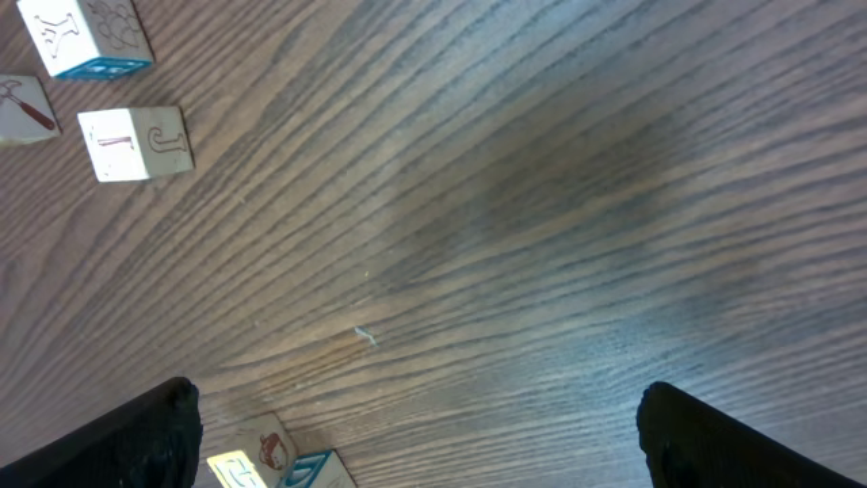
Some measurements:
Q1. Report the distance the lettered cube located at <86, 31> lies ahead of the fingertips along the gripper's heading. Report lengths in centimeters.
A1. 12.4 centimeters.

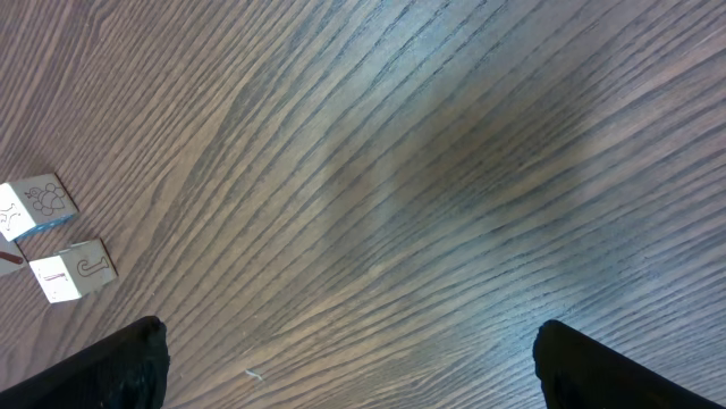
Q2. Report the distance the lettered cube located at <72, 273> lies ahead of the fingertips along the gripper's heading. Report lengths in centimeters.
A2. 12.0 centimeters.

